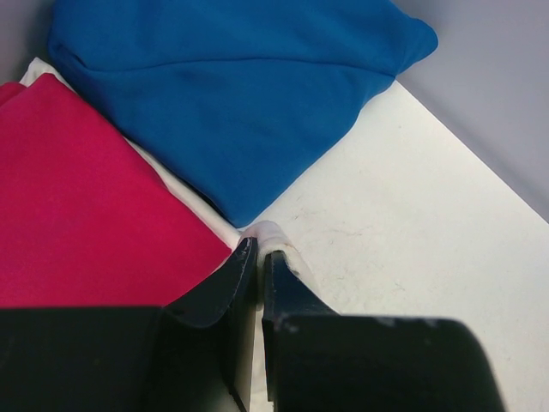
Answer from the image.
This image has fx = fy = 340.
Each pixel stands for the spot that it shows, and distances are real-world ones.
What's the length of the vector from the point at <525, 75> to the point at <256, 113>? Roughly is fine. 31 cm.
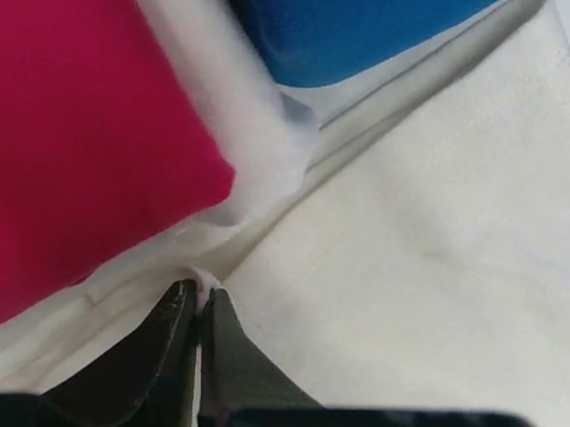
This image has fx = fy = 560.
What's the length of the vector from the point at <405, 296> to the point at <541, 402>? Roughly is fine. 8 cm.
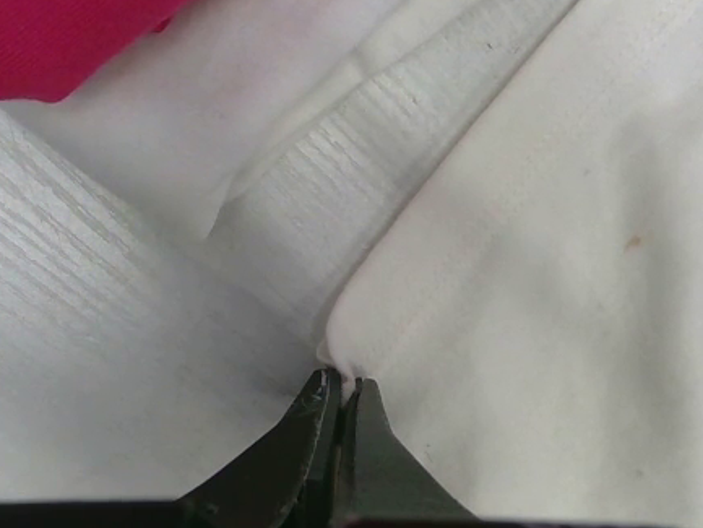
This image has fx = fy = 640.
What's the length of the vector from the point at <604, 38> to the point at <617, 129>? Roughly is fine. 2 cm.
